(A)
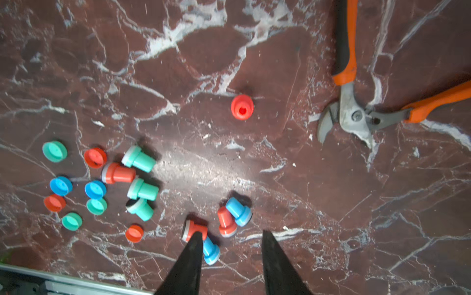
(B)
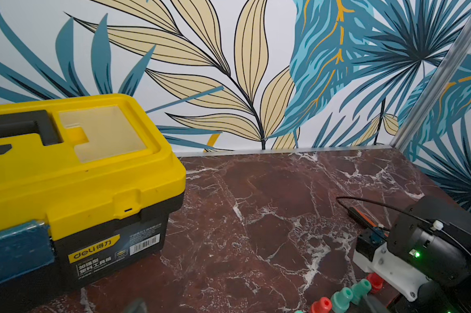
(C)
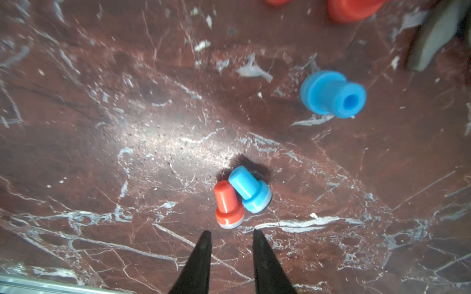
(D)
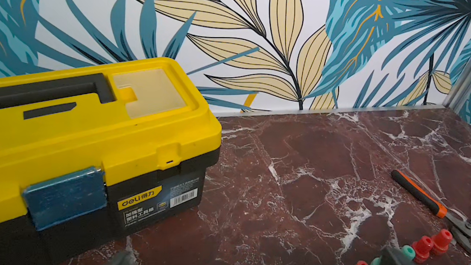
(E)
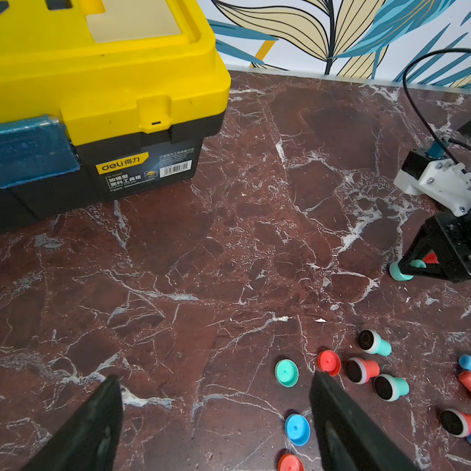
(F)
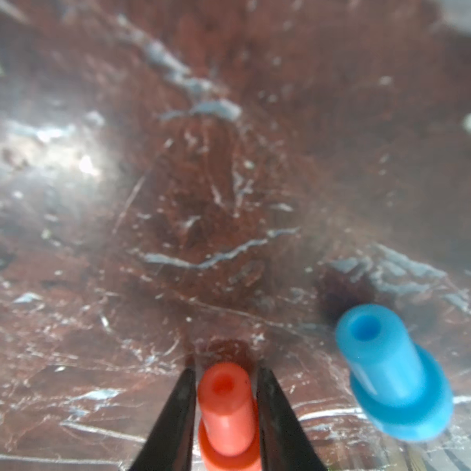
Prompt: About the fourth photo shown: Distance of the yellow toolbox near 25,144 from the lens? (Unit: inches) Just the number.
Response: 10.8

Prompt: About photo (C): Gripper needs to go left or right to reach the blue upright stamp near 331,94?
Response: right

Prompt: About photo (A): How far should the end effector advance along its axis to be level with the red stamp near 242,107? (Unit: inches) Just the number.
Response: 4.3

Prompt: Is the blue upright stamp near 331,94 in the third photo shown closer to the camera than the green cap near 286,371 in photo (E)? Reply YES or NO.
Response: YES

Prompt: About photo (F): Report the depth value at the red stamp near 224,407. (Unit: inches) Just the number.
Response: 3.3

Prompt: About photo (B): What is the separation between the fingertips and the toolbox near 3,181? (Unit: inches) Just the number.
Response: 10.2

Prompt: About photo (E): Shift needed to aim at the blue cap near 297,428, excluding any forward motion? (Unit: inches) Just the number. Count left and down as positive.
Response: -3.4, +8.7

